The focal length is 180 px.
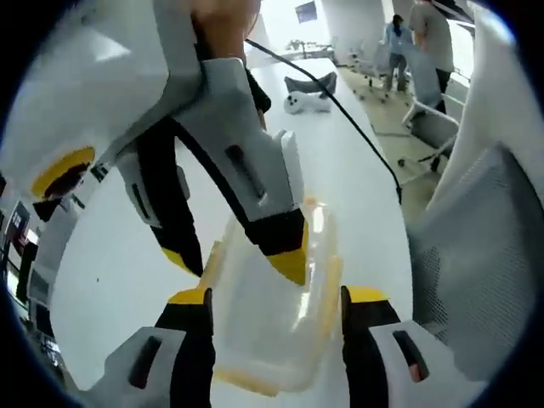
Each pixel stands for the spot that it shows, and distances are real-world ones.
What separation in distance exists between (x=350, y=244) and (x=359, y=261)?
0.03m

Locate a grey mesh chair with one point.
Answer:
[480, 280]

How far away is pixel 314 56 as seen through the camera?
2.11 m

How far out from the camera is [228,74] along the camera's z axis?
4.6 centimetres

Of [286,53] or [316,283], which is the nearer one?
[316,283]

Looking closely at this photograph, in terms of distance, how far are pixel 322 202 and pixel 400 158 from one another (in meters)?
1.43

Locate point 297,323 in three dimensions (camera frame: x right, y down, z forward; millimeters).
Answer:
(22, 130, 166)

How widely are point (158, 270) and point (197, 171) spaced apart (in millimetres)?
234

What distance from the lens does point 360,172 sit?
279 mm

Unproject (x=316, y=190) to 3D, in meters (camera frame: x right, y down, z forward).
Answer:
(0.061, -0.021, 0.274)

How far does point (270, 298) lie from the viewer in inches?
7.45

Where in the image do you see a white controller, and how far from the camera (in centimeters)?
[303,102], 43.8 centimeters

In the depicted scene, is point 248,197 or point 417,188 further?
point 417,188

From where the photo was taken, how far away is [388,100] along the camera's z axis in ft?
6.40

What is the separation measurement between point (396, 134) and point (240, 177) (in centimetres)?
196.8

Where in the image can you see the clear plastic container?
(272, 326)

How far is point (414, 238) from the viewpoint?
0.19m

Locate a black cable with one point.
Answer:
(348, 116)

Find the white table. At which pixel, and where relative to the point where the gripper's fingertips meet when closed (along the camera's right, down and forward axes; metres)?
(356,186), offset (0.128, -0.079, 0.139)

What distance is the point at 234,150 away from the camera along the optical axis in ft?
0.20

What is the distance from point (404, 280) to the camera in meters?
0.16
